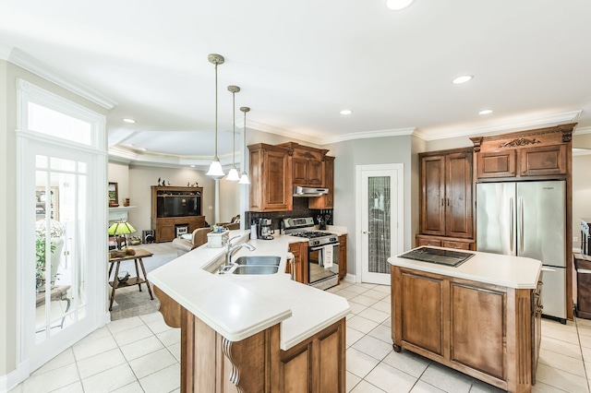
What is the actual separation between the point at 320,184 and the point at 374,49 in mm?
2878

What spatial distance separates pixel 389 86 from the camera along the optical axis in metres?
2.71

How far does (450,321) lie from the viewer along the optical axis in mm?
2205

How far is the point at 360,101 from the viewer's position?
3150 millimetres

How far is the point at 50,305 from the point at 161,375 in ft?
4.29

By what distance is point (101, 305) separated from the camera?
120 inches

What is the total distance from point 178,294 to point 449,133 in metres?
4.90

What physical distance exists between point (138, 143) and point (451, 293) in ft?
23.5

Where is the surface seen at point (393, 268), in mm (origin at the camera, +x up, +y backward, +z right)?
(-720, -2568, 977)

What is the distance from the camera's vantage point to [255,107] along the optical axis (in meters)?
3.33

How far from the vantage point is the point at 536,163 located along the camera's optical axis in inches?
134

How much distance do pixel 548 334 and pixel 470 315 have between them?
5.94ft

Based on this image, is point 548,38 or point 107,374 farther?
point 107,374

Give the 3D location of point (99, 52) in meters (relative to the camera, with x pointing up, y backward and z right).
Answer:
(1.15, -2.05, -1.56)

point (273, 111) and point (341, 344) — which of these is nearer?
point (341, 344)

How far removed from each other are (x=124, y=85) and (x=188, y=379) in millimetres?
2739

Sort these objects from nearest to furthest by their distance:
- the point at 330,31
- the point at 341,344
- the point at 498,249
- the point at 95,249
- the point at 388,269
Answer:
the point at 341,344
the point at 330,31
the point at 95,249
the point at 498,249
the point at 388,269

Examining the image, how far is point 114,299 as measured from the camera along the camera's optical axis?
379 centimetres

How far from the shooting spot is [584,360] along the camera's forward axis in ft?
8.05

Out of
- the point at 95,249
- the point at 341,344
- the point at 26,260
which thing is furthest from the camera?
the point at 95,249

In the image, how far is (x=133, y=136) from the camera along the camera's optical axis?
5.69 meters

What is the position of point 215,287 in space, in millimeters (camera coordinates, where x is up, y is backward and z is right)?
(-491, -1395, -431)
